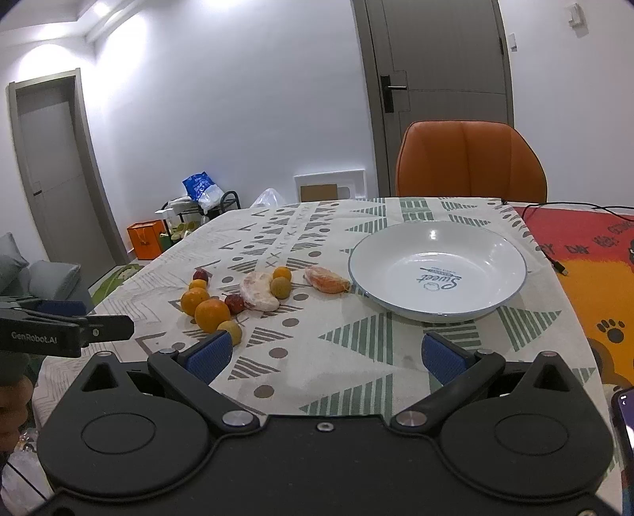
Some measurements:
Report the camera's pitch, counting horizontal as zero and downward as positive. about 28°
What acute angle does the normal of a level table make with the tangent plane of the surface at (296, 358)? about 90°
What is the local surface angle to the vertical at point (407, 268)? about 87°
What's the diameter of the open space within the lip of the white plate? about 0.191 m
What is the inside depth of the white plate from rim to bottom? about 0.033 m
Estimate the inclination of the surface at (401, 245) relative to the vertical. about 47°
